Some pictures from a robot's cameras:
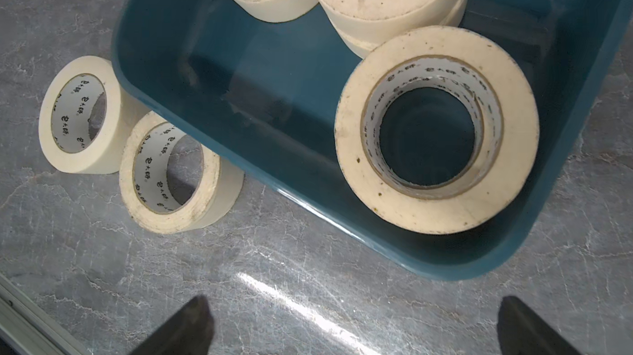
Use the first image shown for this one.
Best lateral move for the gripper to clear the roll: left.
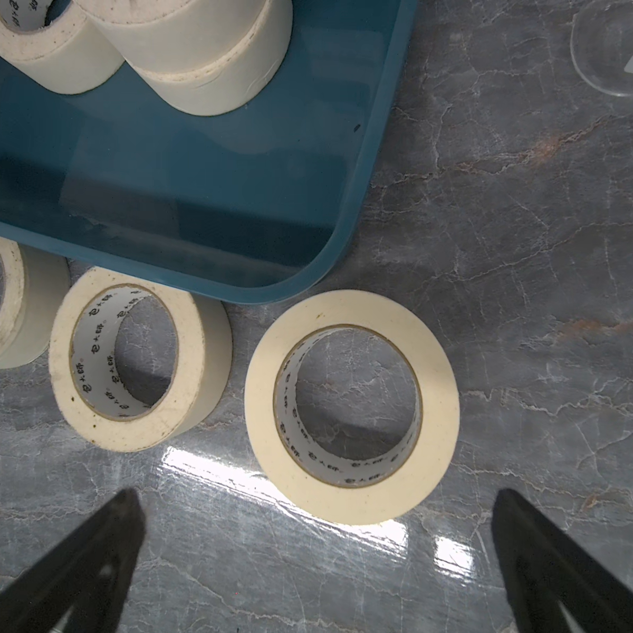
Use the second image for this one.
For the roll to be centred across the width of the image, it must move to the right.
